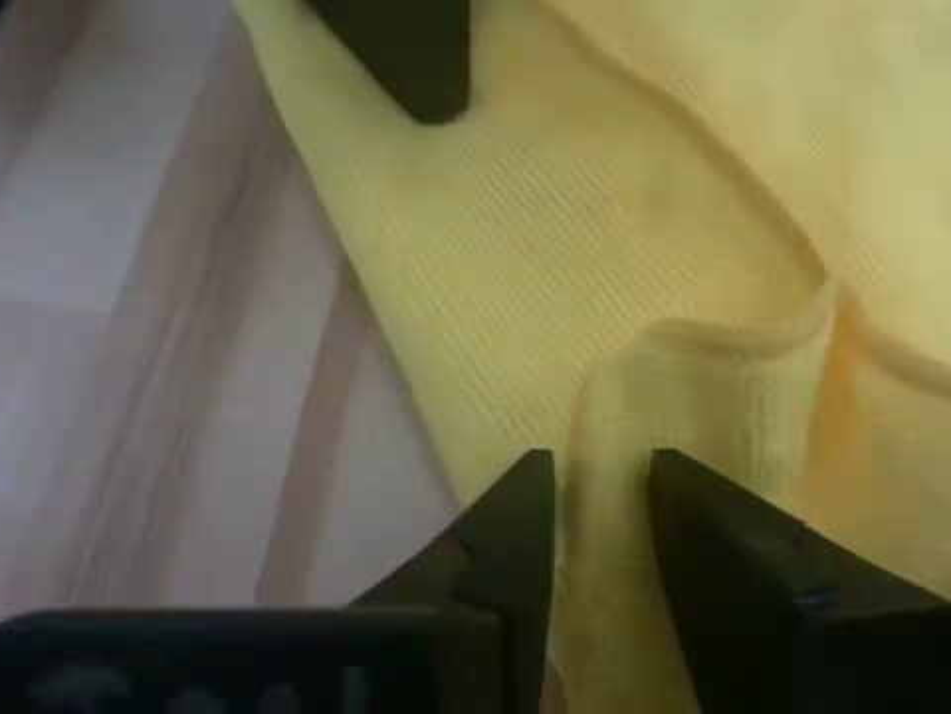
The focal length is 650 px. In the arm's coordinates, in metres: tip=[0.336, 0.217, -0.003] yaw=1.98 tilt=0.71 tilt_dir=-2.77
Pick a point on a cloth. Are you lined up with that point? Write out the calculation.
Cloth: pixel (595, 494)
Where the gripper would land, going straight down: (596, 478)
Gap right in the picture ~ 0.000 m
Gap up in the picture ~ -0.002 m
Picture right, in the arm's axes = (cos(yaw), sin(yaw)) = (cos(1.98), sin(1.98)) = (-0.398, 0.917)
Picture up, in the arm's axes = (-sin(yaw), cos(yaw)) = (-0.917, -0.398)
Move = gap right * picture right + gap up * picture up = 0.000 * (-0.398, 0.917) + (-0.002) * (-0.917, -0.398) = (0.002, 0.001) m
Target = tip + move = (0.336, 0.217) + (0.002, 0.001) = (0.338, 0.218) m
Length of the move = sqrt(0.002**2 + 0.001**2) = 0.002 m
Lined up (within 0.02 m)? 0.002 < 0.02, so yes
